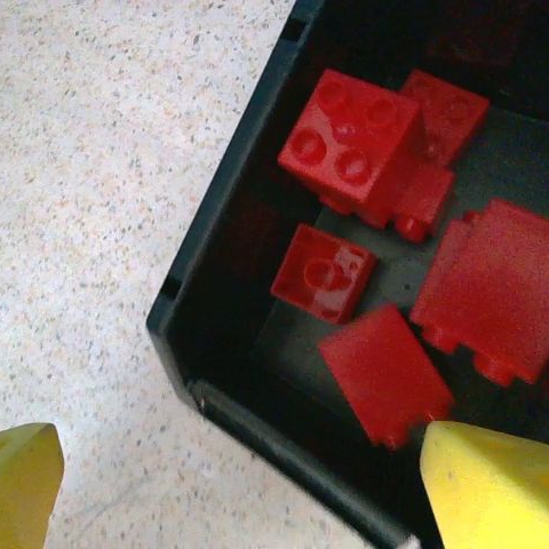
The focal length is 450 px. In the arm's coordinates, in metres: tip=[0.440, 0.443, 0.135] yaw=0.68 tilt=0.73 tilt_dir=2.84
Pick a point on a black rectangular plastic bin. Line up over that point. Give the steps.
Black rectangular plastic bin: at (232, 229)
Going straight down, the gripper lands at: (338, 397)
Error right in the image: about -0.025 m
Error up in the image: about 0.059 m
Image right, in the arm's axes = (cos(yaw), sin(yaw)) = (cos(0.68), sin(0.68)) = (0.778, 0.629)
Image up, in the arm's axes = (-sin(yaw), cos(yaw)) = (-0.629, 0.778)
Move = error right * image right + error up * image up = -0.025 * (0.778, 0.629) + 0.059 * (-0.629, 0.778) = (-0.057, 0.030) m
Goal = tip + move = (0.440, 0.443) + (-0.057, 0.030) = (0.383, 0.473) m
Distance to move = sqrt((-0.057)^2 + 0.030^2) = 0.064 m
Lined up before the move (within 0.02 m)? 0.064 >= 0.02, so no
